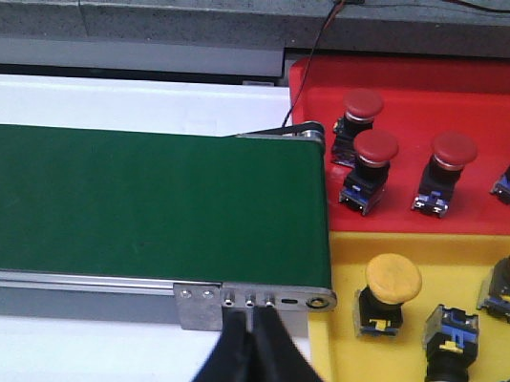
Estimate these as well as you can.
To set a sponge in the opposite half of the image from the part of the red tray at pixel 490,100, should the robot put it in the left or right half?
left
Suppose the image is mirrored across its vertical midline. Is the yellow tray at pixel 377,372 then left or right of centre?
left
